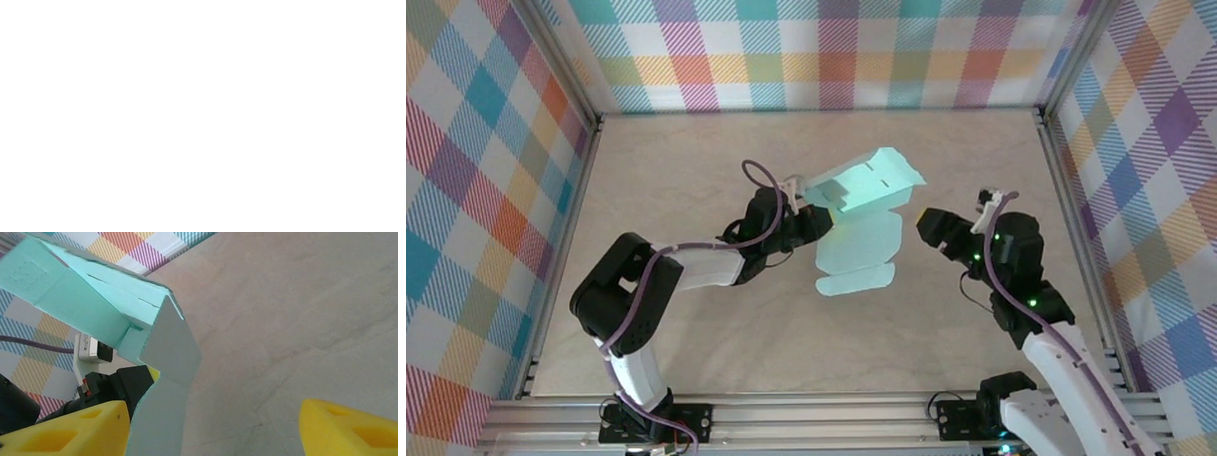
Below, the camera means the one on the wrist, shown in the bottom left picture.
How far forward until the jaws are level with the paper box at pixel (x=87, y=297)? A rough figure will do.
5 in
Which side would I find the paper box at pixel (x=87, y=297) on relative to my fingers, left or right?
Left
